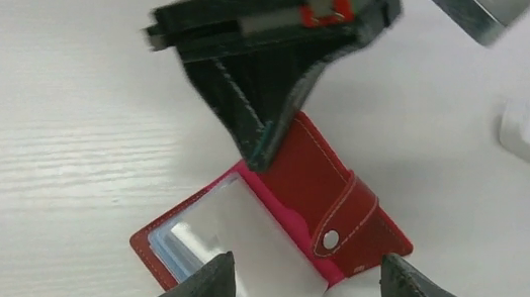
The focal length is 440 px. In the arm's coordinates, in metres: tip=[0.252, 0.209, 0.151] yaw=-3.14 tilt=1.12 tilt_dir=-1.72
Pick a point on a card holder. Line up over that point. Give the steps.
Card holder: at (315, 195)
Going straight down, the gripper lands at: (252, 279)
Error right in the image ~ 0.030 m
Error up in the image ~ 0.047 m
Image right, in the arm's axes = (cos(yaw), sin(yaw)) = (cos(-3.14), sin(-3.14)) = (-1.000, -0.002)
Image up, in the arm's axes = (-sin(yaw), cos(yaw)) = (0.002, -1.000)
Move = error right * image right + error up * image up = 0.030 * (-1.000, -0.002) + 0.047 * (0.002, -1.000) = (-0.030, -0.047) m
New position = tip + move = (0.252, 0.209) + (-0.030, -0.047) = (0.222, 0.162) m
Distance to move = sqrt((-0.030)**2 + (-0.047)**2) = 0.056 m
Lined up before the move (within 0.02 m)? 0.056 >= 0.02, so no
